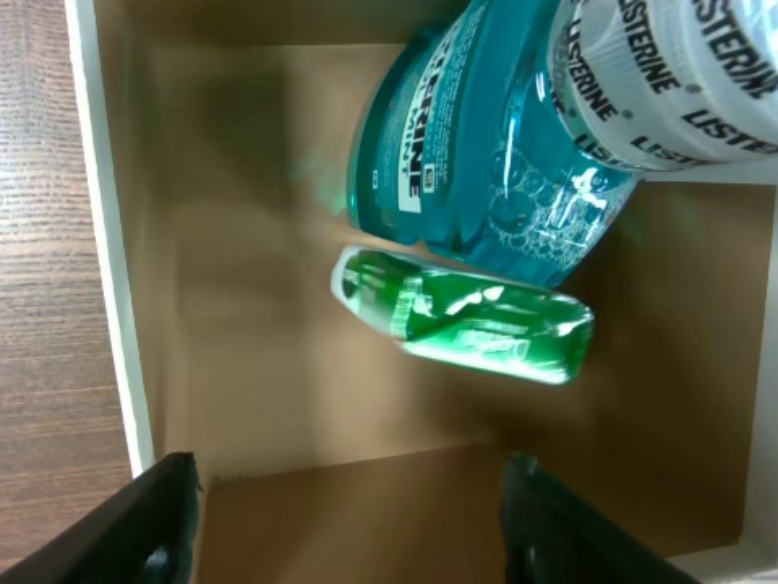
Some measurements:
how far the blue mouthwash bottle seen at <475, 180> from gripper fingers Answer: The gap is 7.0 cm.
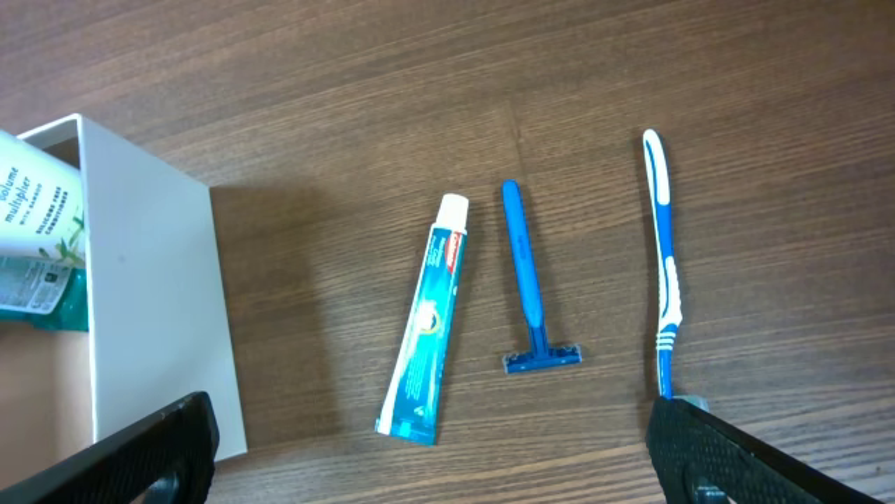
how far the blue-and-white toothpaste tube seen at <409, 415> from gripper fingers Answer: The gap is 17.2 cm.
